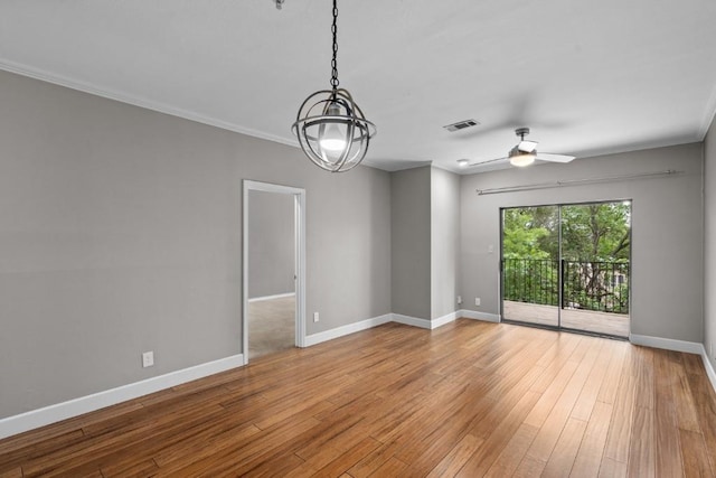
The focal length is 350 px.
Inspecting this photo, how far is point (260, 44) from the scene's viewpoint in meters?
2.24

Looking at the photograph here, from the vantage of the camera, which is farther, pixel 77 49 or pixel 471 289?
pixel 471 289

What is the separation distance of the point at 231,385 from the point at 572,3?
3.84 metres

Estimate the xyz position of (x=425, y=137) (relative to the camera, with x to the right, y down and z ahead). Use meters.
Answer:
(0.80, -1.21, 4.21)

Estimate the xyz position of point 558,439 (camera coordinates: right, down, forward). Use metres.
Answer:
(1.41, 1.41, 2.49)

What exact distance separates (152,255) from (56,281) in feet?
2.29

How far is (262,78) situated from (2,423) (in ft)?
10.1

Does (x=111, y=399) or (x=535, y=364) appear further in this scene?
(x=535, y=364)

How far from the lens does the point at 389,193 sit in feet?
19.6

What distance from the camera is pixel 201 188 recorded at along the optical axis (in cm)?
358

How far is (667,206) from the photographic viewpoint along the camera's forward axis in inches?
176

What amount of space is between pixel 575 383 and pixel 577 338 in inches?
69.8

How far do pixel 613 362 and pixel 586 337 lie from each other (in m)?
1.02

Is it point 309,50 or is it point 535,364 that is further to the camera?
point 535,364

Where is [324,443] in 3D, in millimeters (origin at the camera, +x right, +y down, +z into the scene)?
(-228, 1413, 2447)

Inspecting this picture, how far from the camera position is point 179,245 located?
134 inches

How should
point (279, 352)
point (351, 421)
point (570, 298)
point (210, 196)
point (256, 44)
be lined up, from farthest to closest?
point (570, 298) > point (279, 352) > point (210, 196) > point (351, 421) > point (256, 44)

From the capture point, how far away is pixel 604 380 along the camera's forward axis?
353 cm

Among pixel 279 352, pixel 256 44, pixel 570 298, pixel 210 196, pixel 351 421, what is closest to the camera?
pixel 256 44

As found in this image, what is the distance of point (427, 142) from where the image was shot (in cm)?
445

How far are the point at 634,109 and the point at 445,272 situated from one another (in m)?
3.32

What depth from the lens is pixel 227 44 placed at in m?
2.25

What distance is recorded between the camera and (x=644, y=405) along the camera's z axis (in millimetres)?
2977
